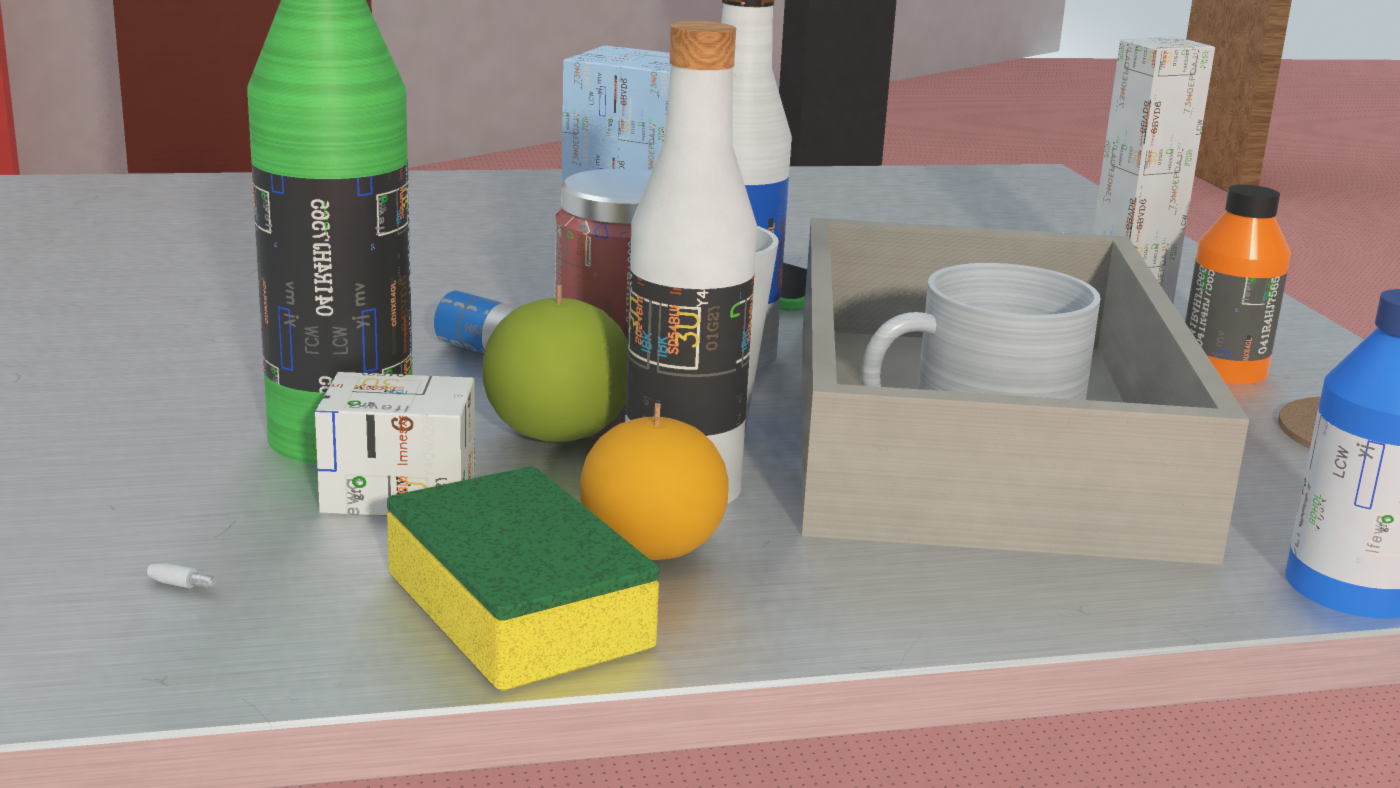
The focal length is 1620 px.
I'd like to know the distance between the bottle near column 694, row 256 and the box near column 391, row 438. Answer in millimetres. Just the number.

166

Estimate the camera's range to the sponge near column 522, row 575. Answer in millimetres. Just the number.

650

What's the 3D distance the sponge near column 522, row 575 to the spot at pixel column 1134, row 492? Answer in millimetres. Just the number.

297

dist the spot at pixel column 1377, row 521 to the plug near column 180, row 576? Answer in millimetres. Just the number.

523

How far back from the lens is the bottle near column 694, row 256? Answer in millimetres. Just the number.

750

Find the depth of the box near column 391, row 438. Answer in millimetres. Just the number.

763

